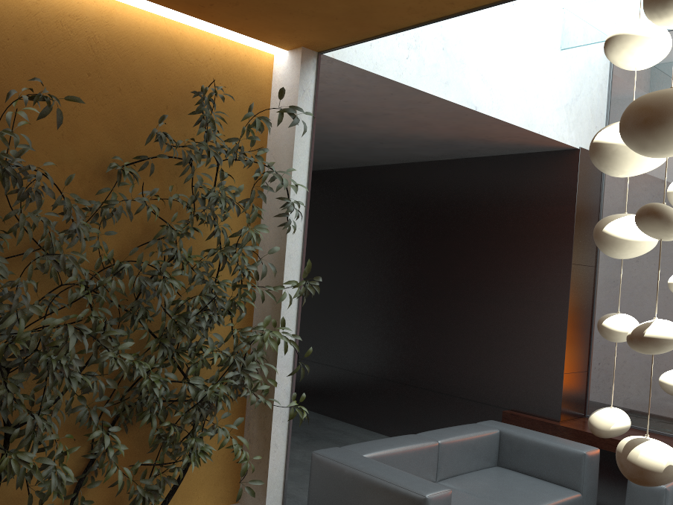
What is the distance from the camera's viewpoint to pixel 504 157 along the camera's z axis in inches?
251

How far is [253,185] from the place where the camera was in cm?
340

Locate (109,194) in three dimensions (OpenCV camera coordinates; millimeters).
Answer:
(-1066, -274, 3073)

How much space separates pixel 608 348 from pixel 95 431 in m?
4.71

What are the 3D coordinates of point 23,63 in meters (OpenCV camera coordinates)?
(-1.38, -0.83, 2.90)

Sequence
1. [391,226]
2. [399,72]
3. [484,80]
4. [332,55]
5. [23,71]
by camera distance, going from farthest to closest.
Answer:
[391,226]
[484,80]
[399,72]
[332,55]
[23,71]

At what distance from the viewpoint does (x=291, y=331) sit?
12.1ft

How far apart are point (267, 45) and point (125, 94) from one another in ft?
3.35

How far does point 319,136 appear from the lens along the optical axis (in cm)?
617

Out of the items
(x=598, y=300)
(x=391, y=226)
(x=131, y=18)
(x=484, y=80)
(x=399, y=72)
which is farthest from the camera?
(x=391, y=226)

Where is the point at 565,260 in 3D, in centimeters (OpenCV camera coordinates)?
(201, 7, 585)

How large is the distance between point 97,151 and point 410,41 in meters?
2.17

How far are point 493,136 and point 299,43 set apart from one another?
252 centimetres

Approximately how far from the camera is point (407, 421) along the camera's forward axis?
7.02 meters

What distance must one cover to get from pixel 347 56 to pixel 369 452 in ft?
7.92

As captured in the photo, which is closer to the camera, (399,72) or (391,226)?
(399,72)

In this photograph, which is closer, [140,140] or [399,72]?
[140,140]

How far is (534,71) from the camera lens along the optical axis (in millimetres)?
5299

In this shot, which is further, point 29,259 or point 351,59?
point 351,59

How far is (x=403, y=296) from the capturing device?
718 cm

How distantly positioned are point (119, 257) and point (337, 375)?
4.95m

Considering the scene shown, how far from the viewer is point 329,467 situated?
3914 mm

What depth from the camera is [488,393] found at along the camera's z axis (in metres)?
6.32
